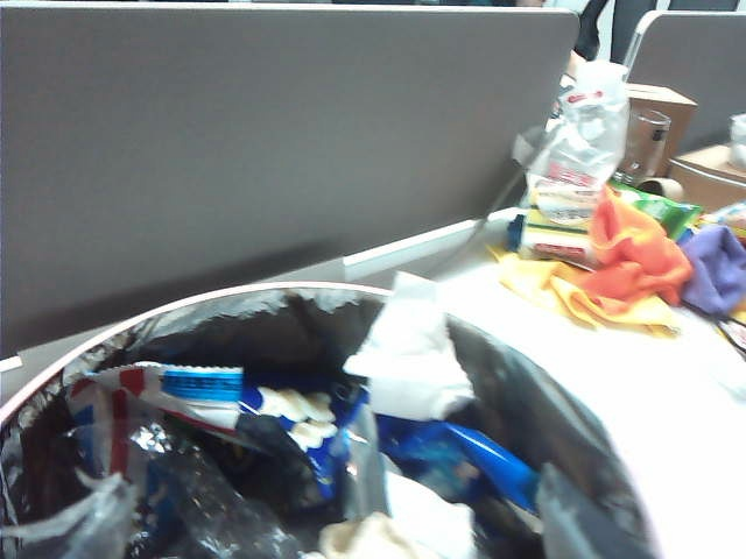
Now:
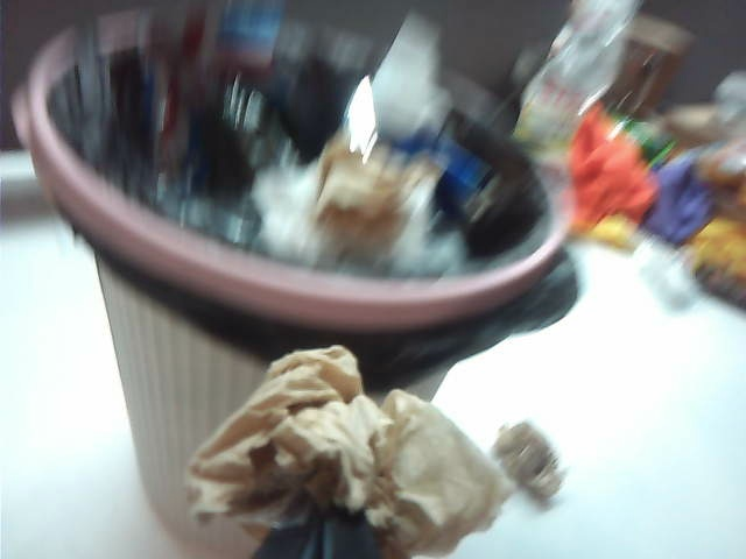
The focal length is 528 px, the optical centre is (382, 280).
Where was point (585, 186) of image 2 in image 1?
[613, 271]
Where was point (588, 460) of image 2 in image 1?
out of view
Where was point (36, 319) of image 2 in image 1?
out of view
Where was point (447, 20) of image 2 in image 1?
[435, 124]
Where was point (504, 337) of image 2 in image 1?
out of view
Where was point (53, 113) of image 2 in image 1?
out of view
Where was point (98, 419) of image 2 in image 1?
out of view
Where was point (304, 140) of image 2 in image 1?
[296, 485]
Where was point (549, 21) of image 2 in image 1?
[542, 99]
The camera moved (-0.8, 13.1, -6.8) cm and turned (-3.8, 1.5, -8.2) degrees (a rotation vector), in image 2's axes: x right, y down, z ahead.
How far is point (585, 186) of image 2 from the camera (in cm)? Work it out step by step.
In image 1: (613, 271)
Lens distortion: small
Corrected for the turn = (613, 271) rotated by (3.8, -1.5, 8.2) degrees = (598, 268)
Parallax in y = 268 - 186 = 82 px
Pixels from centre = 268 - 280 = -12 px
Depth = (focal length * move down - pixels from centre * move ahead) / parallax = (528 * 13.1 - (-12) * (-6.8)) / 82 = (6916.8 - 81.6) / 82 = 6835.2 / 82 = 83.4 cm
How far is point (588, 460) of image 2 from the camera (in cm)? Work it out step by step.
In image 1: out of view, so can't triangulate
Estimated depth: about 48.8 cm
